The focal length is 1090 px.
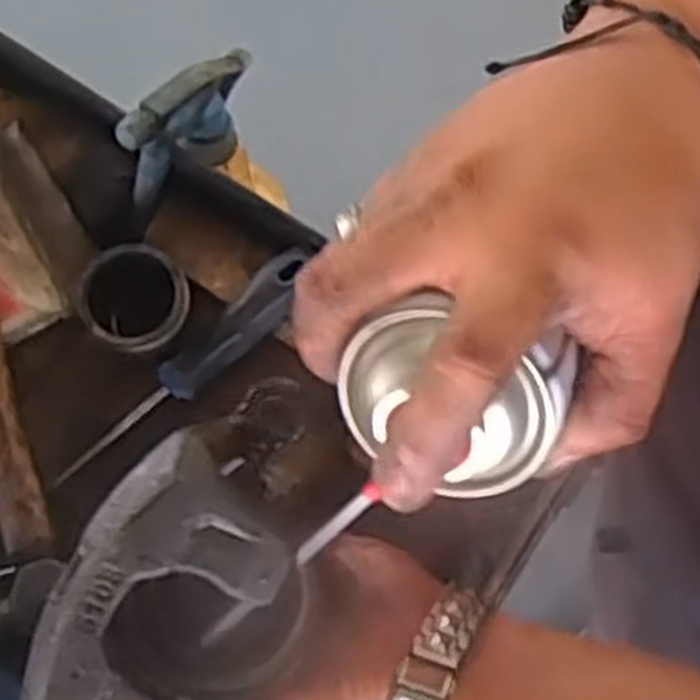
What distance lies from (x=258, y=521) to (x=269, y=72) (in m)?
1.54

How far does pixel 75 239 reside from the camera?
21.84 inches

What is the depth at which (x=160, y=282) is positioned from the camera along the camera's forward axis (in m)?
0.55

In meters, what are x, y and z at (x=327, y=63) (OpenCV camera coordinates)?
(-0.035, -0.458, 1.771)

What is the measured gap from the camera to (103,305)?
547 millimetres

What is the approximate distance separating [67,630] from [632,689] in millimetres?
185

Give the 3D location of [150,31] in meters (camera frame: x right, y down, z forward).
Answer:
(-0.313, -0.498, 1.742)

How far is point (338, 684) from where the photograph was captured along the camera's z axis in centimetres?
38.0

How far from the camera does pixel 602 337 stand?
310 millimetres

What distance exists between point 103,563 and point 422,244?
4.98 inches

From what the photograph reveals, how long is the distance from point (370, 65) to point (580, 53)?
4.857 ft

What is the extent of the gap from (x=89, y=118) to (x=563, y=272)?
347 millimetres

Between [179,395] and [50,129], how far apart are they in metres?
0.16

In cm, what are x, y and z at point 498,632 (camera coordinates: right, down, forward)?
(5.4, 10.3, 39.1)

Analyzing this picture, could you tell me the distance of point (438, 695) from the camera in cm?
37.1

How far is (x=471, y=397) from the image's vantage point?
0.879 feet

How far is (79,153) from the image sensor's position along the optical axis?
55.7cm

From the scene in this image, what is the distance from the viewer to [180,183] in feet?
1.83
